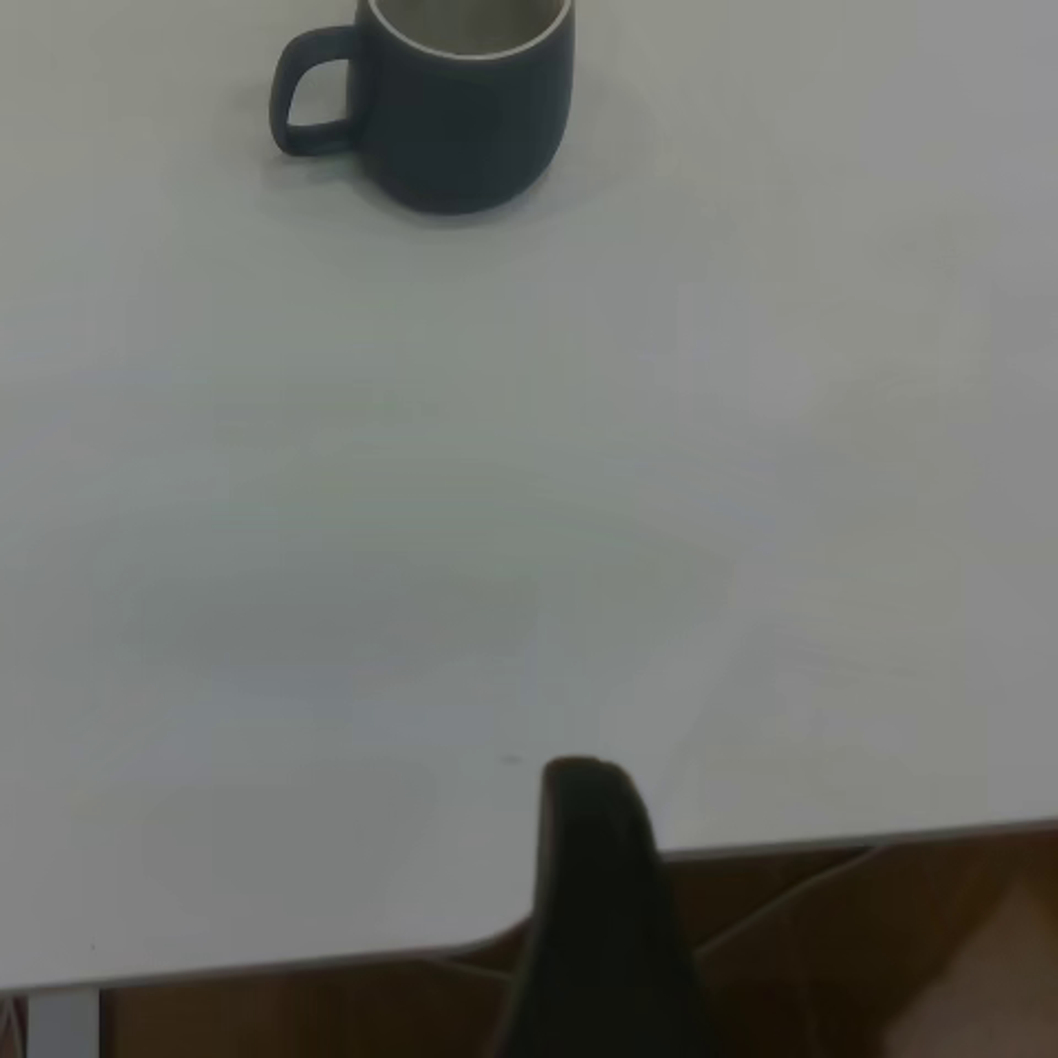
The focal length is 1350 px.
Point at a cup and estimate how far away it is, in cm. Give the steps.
Position in the image: (457, 82)
Edge pixels: (270, 106), (567, 106)
Size in the image = 567 - 270 = 297 px
Physical size ≈ 12.0 cm
Depth = focal length · physical size / size in the image = 1350 · 12.0 / 297 = 54.5 cm
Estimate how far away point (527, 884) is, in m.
0.46
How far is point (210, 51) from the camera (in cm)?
60.5
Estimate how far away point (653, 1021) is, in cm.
8.4
